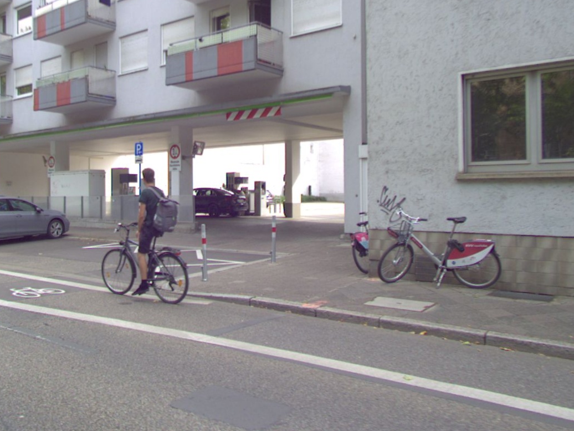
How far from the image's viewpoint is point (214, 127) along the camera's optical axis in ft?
66.8

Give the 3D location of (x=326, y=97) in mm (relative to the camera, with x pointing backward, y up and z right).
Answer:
(-15390, 3128, 1043)

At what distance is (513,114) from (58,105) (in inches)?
593

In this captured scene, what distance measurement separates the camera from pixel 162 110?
61.6 feet

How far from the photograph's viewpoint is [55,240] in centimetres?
1728

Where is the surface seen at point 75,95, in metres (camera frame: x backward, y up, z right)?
(-19.13, 4.28, -7.73)

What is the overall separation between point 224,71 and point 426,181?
8.30m

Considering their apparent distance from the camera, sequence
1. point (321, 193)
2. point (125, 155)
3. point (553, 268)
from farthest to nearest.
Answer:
point (321, 193) > point (125, 155) > point (553, 268)

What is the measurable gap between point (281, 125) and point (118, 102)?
6173 mm

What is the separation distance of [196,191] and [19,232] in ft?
20.9

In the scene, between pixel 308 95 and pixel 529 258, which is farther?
pixel 308 95

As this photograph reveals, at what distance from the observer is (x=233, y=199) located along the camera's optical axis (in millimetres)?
25631

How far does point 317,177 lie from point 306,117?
143ft

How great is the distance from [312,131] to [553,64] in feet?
48.7

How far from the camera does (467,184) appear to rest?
8616 millimetres

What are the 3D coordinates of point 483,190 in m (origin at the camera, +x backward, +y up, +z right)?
(-8.52, 0.37, 2.76)

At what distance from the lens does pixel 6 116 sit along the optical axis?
23847 millimetres

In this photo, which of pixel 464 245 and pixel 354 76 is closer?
pixel 464 245

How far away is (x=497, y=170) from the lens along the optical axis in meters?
8.42

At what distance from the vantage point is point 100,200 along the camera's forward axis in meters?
20.8

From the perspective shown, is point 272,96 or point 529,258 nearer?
point 529,258

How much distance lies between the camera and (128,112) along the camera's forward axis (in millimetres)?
19686

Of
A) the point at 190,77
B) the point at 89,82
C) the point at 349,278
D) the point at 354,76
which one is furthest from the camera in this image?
the point at 89,82
